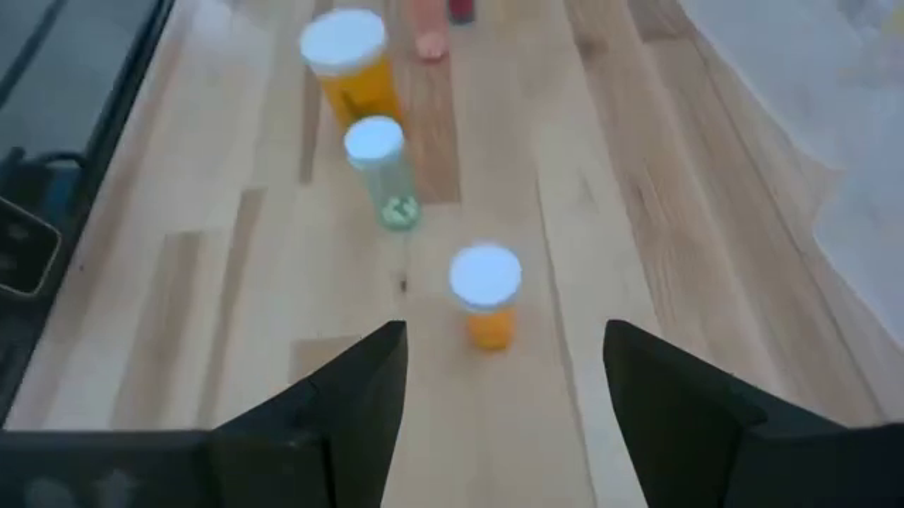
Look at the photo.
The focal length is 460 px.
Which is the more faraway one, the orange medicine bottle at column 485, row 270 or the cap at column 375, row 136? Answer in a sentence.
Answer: Out of the orange medicine bottle at column 485, row 270 and the cap at column 375, row 136, the one further from the camera is the cap.
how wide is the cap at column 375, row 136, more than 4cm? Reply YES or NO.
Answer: NO.
